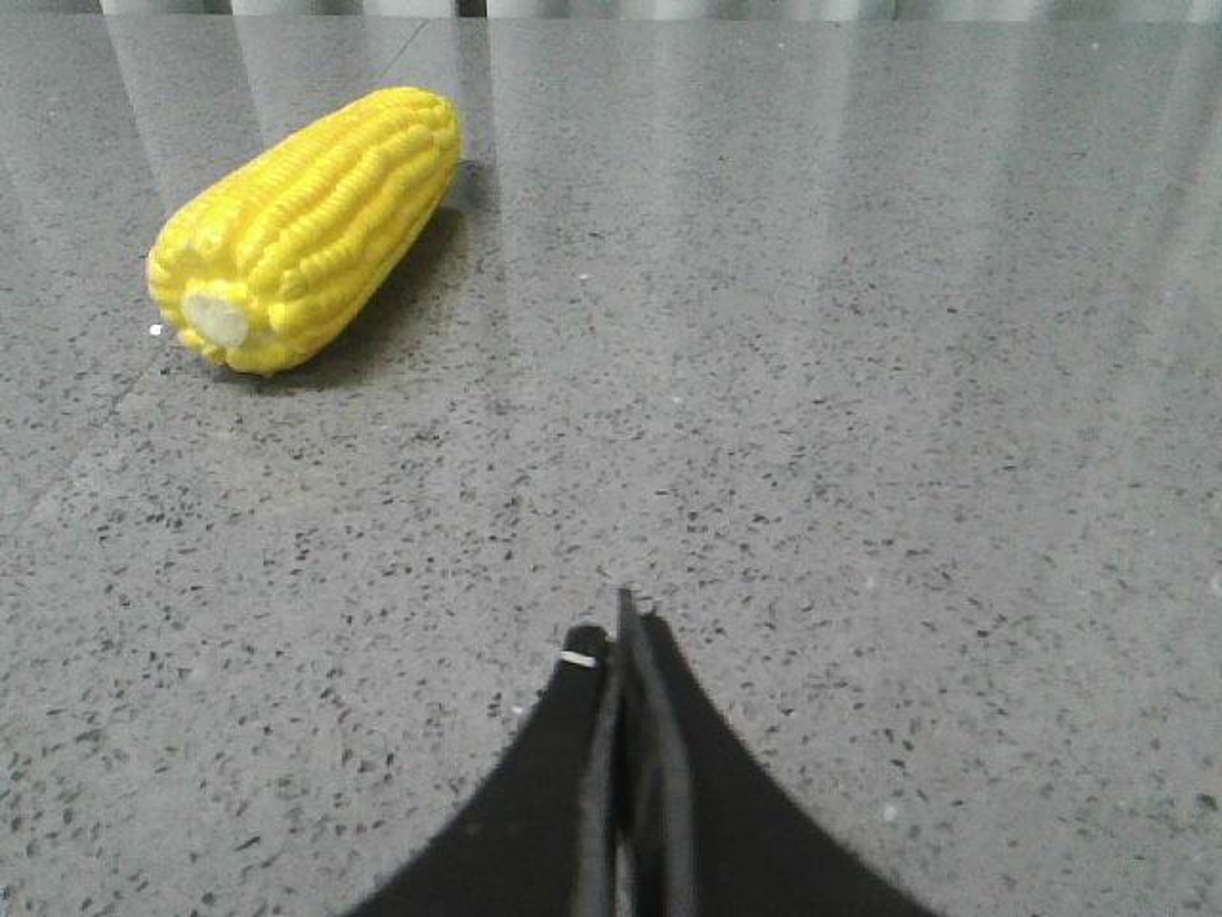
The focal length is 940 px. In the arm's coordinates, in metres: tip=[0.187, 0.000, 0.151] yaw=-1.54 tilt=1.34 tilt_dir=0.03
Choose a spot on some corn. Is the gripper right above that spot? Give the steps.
Corn: pixel (273, 258)
Spot straight below the gripper: (639, 898)
Offset right in the picture ≈ -0.085 m
Offset up in the picture ≈ 0.141 m
Picture right, in the arm's axes = (cos(yaw), sin(yaw)) = (cos(-1.54), sin(-1.54)) = (0.031, -1.000)
Picture up, in the arm's axes = (-sin(yaw), cos(yaw)) = (1.000, 0.031)
Move = offset right * picture right + offset up * picture up = -0.085 * (0.031, -1.000) + 0.141 * (1.000, 0.031) = (0.138, 0.089) m
New position = tip + move = (0.187, 0.000) + (0.138, 0.089) = (0.325, 0.089) m
Distance to move = sqrt(0.138^2 + 0.089^2) = 0.164 m
Lined up (within 0.02 m)? 0.164 >= 0.02, so no
